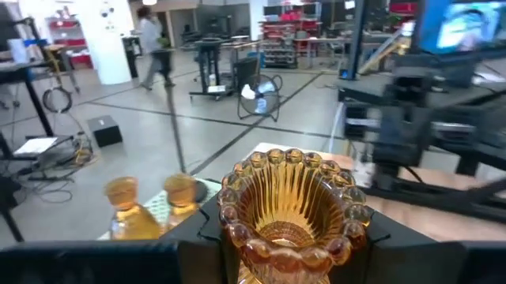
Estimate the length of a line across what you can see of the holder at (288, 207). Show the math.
Real size ≈ 4.2 cm
Opposite edges: (219, 216), (370, 216)
Size in the image = 370 − 219 = 151 px
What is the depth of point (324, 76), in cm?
546.5
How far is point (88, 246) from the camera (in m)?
0.035
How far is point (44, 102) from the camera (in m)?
2.568
